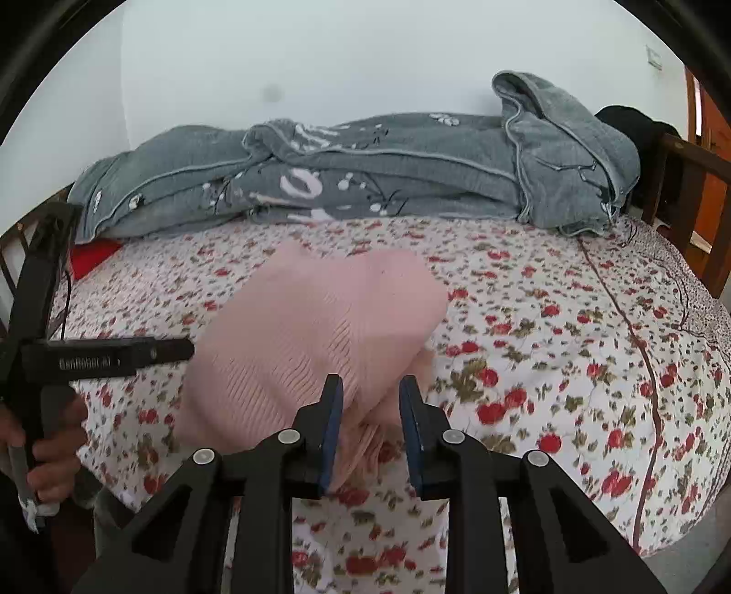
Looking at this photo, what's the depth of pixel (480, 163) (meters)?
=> 0.467m
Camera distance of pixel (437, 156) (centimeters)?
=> 47.1cm
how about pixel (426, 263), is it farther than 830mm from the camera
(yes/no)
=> No
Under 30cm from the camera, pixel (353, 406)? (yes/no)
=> Yes
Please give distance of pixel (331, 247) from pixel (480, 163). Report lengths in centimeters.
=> 33.5cm
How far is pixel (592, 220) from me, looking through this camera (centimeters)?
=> 40.4cm
